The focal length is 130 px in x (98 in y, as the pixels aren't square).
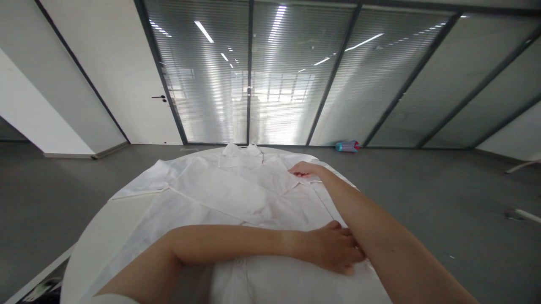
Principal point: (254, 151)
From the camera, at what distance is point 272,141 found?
11.119 ft

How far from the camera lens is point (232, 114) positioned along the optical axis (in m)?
4.451

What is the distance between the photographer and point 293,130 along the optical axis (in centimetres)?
306.9

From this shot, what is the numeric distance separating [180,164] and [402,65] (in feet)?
9.705

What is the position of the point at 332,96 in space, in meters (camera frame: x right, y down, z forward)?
(1.131, -1.066, 1.940)

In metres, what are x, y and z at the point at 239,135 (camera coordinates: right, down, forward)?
(-0.518, -0.750, 4.460)

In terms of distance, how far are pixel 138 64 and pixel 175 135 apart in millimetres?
1230

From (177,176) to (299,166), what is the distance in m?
0.445

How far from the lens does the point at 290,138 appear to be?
3.100 meters

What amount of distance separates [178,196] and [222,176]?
155 mm

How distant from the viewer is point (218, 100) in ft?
11.551

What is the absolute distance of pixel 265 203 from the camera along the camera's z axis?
0.388 metres

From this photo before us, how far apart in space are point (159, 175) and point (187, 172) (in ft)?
0.315

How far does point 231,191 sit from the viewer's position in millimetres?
426

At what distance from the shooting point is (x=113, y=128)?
7.239 ft

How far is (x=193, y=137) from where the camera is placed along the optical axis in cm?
376.7

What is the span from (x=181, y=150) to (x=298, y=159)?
195.3 centimetres

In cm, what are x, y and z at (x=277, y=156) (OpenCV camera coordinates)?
(11.2, 2.6, 65.1)
